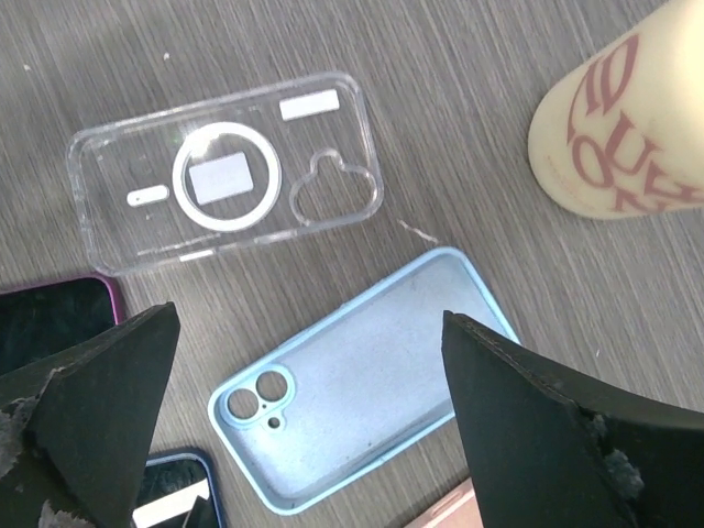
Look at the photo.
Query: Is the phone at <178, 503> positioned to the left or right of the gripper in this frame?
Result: left
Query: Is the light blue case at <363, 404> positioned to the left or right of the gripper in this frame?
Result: right
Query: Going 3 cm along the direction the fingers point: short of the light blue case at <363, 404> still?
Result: No
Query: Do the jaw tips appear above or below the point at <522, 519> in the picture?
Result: Above
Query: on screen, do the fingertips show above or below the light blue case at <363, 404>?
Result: Above
